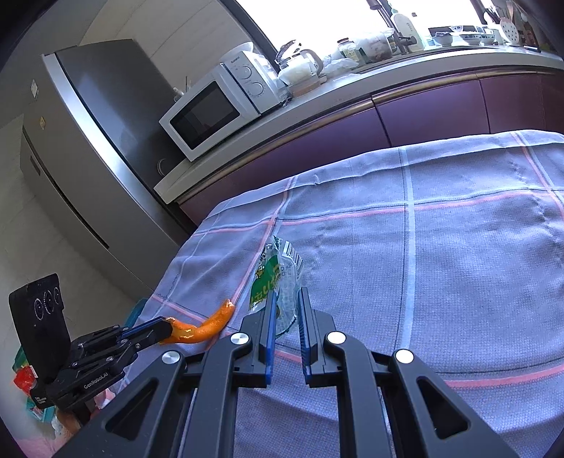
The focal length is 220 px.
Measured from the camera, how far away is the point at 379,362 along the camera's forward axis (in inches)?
2.58

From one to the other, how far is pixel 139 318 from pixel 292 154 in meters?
0.522

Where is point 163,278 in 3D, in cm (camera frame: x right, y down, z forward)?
(-22.2, 9.0, 36.6)

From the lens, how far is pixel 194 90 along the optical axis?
0.646 m

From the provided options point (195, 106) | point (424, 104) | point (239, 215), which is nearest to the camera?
point (239, 215)

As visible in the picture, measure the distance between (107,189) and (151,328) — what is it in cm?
74.3

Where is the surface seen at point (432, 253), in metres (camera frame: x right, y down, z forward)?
(0.114, 0.017, 0.140)

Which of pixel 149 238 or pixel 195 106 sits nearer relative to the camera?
pixel 195 106

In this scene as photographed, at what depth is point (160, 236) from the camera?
0.741 metres

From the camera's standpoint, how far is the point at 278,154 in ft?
1.893

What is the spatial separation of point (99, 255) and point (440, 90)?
1650 mm

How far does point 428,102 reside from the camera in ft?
1.290

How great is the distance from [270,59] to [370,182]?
100.2 centimetres

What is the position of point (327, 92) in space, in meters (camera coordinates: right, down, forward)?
(0.106, -0.330, 0.452)

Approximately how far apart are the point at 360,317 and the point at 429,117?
546 mm

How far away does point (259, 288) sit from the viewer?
0.137 metres

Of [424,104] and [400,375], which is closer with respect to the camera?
[400,375]

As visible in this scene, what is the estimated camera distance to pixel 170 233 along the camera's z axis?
751 mm

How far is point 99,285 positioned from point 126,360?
150.4cm

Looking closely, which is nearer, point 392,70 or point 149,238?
point 392,70

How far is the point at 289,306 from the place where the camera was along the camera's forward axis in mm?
121

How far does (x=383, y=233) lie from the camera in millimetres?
183

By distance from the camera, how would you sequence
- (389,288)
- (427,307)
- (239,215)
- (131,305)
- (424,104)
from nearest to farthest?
(427,307) < (389,288) < (239,215) < (424,104) < (131,305)
